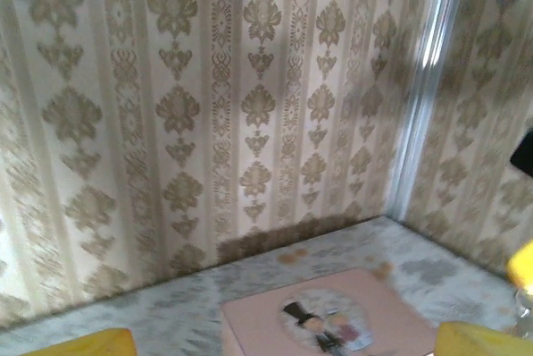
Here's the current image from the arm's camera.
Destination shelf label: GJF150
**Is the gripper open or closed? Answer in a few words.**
The gripper is open.

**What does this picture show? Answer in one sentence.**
A pink box decorated with a bride and groom sits on a grey and white marbled surface in front of patterned wallpaper, with yellow gripper fingers at the edge of the view.

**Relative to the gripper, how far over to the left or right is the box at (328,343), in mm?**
Right 58 millimetres.

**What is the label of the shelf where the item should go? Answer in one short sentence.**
The shelf label is GJF150.

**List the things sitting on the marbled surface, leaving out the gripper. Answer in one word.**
Box

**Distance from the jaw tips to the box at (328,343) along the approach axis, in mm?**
234 millimetres.

